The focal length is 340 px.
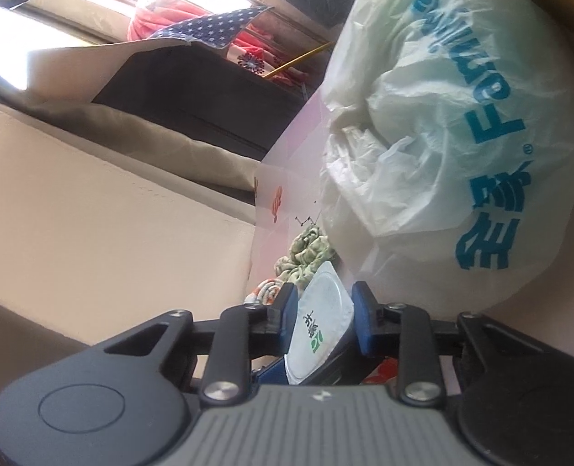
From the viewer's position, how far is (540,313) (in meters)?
0.13

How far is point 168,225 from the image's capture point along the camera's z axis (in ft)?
1.99

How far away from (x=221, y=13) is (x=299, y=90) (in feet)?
2.42

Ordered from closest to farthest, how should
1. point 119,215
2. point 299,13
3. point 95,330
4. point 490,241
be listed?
1. point 490,241
2. point 95,330
3. point 119,215
4. point 299,13

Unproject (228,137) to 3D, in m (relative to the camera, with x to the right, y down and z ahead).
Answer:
(-0.151, -0.239, 0.829)

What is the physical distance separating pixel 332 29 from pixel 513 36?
153.7 centimetres

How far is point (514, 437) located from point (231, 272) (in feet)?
2.00

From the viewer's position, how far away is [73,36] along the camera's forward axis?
152.2 cm

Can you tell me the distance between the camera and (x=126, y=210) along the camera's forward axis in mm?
575

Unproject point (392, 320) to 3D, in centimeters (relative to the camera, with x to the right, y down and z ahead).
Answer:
(3.1, 2.6, 9.5)

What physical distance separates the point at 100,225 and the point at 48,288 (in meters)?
0.15

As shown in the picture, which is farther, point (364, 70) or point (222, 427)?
point (364, 70)

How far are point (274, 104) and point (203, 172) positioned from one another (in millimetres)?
422

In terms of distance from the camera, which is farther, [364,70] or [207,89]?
[207,89]

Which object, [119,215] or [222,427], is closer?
[222,427]

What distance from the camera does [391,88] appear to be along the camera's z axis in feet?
0.53

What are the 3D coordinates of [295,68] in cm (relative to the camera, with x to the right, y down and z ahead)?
(3.1, -83.4, 158.2)

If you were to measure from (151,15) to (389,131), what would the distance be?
173.3cm

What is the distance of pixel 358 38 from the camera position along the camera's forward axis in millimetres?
178

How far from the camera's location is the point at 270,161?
24.87 inches

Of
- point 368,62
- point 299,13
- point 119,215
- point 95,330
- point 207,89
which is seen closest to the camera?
point 368,62

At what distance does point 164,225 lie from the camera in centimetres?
60.3

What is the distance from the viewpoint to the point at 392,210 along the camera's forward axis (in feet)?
0.52
